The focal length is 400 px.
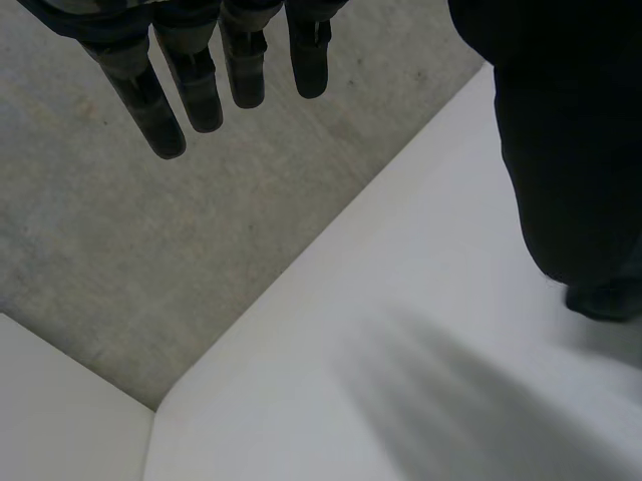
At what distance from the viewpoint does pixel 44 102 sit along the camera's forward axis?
1.899 feet

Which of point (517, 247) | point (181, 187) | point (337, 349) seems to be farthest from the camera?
point (181, 187)

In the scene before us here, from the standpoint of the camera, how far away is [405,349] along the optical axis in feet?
1.139

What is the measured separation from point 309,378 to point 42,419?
361 millimetres

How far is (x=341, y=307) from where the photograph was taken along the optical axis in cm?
48.2

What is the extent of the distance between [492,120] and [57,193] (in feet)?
2.166

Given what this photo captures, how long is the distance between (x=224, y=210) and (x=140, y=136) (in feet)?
0.574

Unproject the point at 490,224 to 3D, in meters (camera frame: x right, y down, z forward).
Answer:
(0.168, -0.019, 0.392)

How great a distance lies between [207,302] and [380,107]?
1.564ft

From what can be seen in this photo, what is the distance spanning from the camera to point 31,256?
0.612 m

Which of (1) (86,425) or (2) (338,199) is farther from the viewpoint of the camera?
(2) (338,199)

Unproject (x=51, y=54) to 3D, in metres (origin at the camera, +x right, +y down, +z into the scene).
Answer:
(-0.394, -0.277, 0.569)

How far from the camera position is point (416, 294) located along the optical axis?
1.295 ft

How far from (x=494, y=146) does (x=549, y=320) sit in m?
0.291

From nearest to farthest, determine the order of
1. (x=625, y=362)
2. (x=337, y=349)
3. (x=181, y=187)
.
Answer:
(x=625, y=362), (x=337, y=349), (x=181, y=187)

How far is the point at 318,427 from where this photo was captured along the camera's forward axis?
354 mm

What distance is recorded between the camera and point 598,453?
0.653 ft

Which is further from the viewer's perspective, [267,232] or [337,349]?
[267,232]

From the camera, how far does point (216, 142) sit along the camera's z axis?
658 mm

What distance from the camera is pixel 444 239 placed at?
0.428 m

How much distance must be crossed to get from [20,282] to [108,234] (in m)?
0.149

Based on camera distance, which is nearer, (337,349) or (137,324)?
(337,349)

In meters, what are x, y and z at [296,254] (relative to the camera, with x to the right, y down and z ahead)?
(-0.047, 0.019, 0.733)
